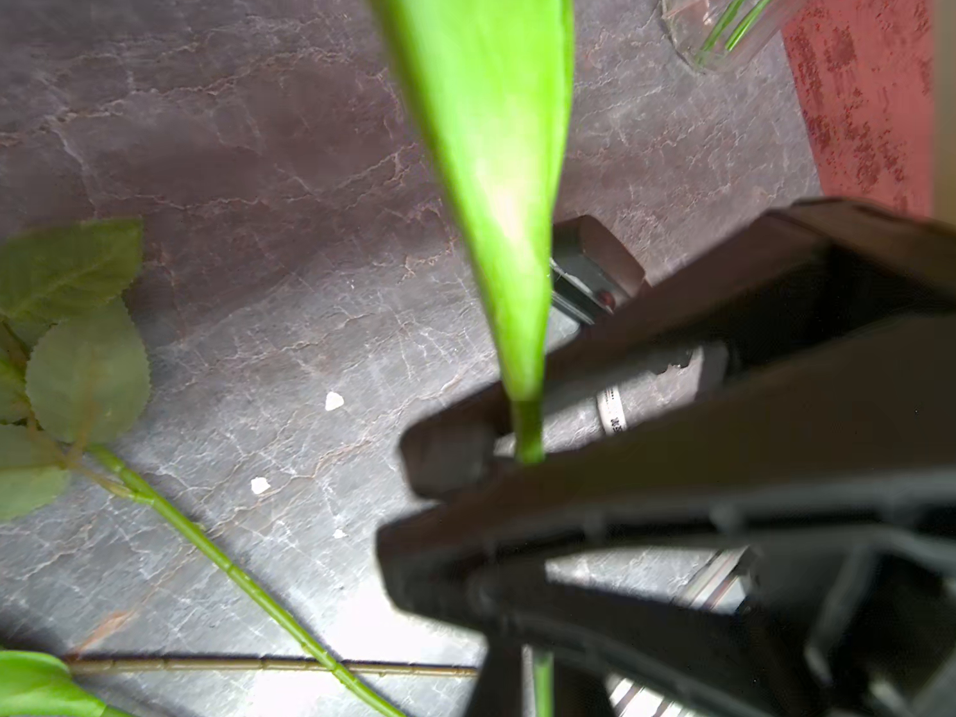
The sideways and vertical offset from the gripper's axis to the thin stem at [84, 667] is 18 cm to the left and 8 cm down.
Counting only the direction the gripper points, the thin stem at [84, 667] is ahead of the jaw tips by 4 cm.
